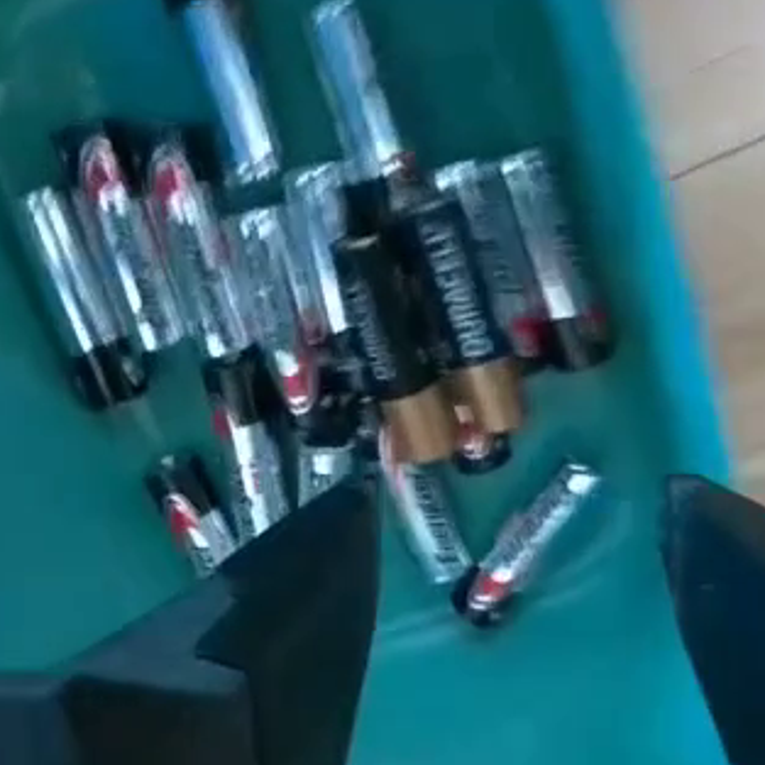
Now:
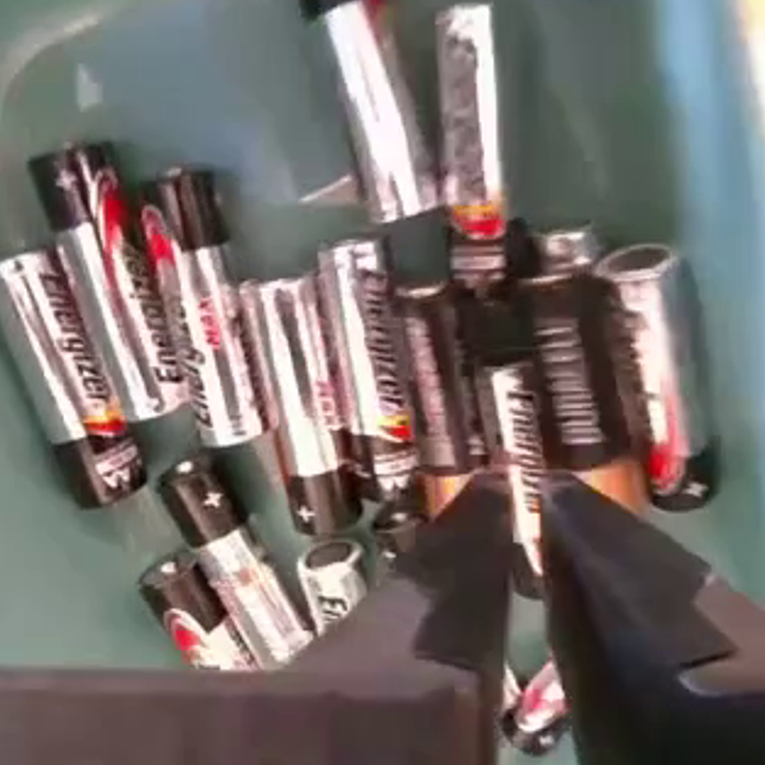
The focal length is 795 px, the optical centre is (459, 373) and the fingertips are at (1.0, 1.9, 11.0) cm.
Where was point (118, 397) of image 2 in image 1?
[124, 321]
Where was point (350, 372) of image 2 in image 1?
[316, 289]
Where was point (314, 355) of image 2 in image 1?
[284, 278]
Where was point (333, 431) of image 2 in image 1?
[303, 343]
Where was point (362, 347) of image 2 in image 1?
[325, 265]
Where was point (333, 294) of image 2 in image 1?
[299, 219]
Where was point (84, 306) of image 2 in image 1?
[95, 247]
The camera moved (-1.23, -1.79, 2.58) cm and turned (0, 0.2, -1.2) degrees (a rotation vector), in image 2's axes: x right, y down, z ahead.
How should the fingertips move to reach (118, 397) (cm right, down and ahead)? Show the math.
In image 1: (124, 321)
Lens distortion: small
Without the rotation = (124, 321) rotated by (0, -0.2, 1.2) degrees = (122, 314)
Disparity in y = 314 - 397 = -83 px
Pixels from centre = 314 - 373 = -59 px
Depth = (focal length × move down - pixels from centre × move ahead) / disparity = (795 × (-1.79) - (-59) × 2.58) / (-83) = (-1423.05 - (-152.22)) / (-83) = -1270.83 / (-83) = 15.3 cm
Right of the camera = (x - centre x) × depth / focal length = (118 - 459) × 15.3 / 795 = -6.6 cm
Down from the camera = (y - centre y) × depth / focal length = (397 - 373) × 15.3 / 795 = 0.5 cm
Offset = (right, down, depth) - fingertips = (-6.6, 0.5, 15.3) - (1.0, 1.9, 11.0) = (-7.6, -1.4, 4.3) cm
Between the fingers? no
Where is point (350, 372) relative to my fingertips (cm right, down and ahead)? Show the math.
In image 1: (316, 289)
Lens distortion: small
Without the rotation = (316, 289) rotated by (0, -0.2, 1.2) degrees = (315, 286)
Disparity in y = 286 - 372 = -86 px
Pixels from centre = 286 - 373 = -87 px
Depth = (focal length × move down - pixels from centre × move ahead) / disparity = (795 × (-1.79) - (-87) × 2.58) / (-86) = (-1423.05 - (-224.46)) / (-86) = -1198.59 / (-86) = 13.9 cm
Right of the camera = (x - centre x) × depth / focal length = (350 - 459) × 13.9 / 795 = -1.9 cm
Down from the camera = (y - centre y) × depth / focal length = (372 - 373) × 13.9 / 795 = 0.0 cm
Offset = (right, down, depth) - fingertips = (-1.9, 0.0, 13.9) - (1.0, 1.9, 11.0) = (-2.9, -1.9, 2.9) cm
Between the fingers? no
